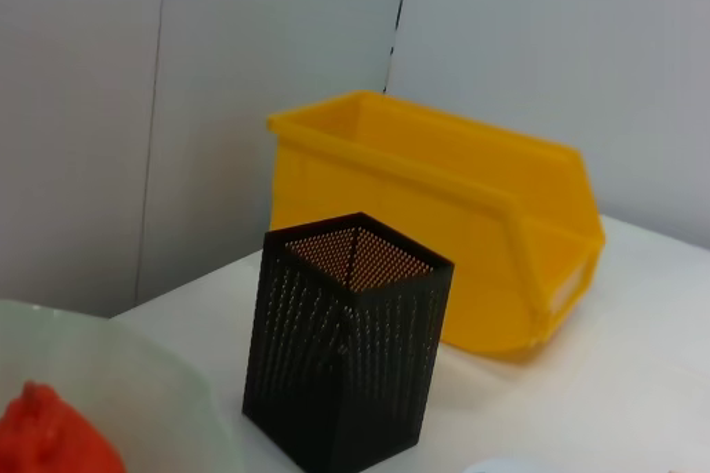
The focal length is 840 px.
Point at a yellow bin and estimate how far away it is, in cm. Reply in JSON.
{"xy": [497, 200], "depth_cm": 49.9}
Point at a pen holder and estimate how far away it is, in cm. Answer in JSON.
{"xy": [353, 294], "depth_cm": 38.1}
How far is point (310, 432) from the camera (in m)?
0.418
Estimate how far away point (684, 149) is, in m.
0.806
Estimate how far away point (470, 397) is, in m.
0.507
